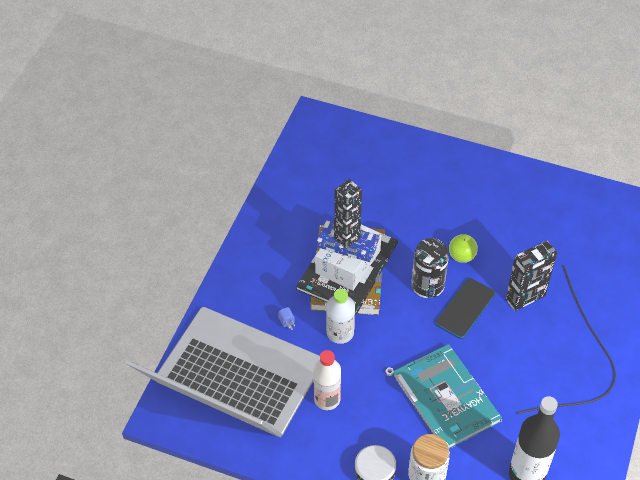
[request] Give me the range from the camera to the can @ (375,464).
[reply] 2.36 m
[request] Which object, point (549,77) or point (317,279), has more distance to the camera?
[reply] Point (549,77)
[request] Camera distance of the book @ (447,396)?
[reply] 2.47 m
[request] Could you estimate how far the bottle @ (327,381) is from the camera?
[reply] 2.38 m
[request] what is distance of point (597,94) to the camera
[reply] 4.27 m
